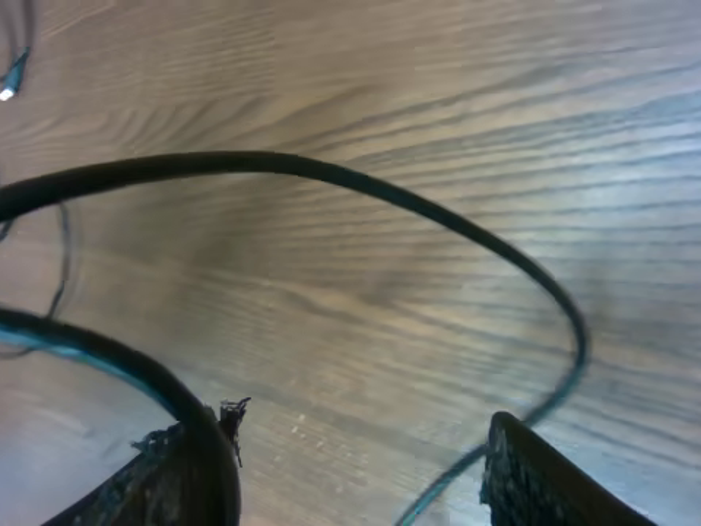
Give me the range from the camera to the spot at x=679, y=418. Report lengths in centimeters. Answer: 18.9 cm
What's the depth to the spot at x=322, y=129? Report lengths in centimeters. Answer: 28.4 cm
Does the camera see the spot at x=265, y=205 at a greater distance than the spot at x=108, y=29? Yes or no? Answer: no
What depth would a depth sensor at the camera report for the spot at x=526, y=459? Report lengths in centimeters. Answer: 7.2 cm
For the log: distance between the spot at x=108, y=29 and the spot at x=29, y=91? Report lengths in centimeters. Answer: 14.7 cm
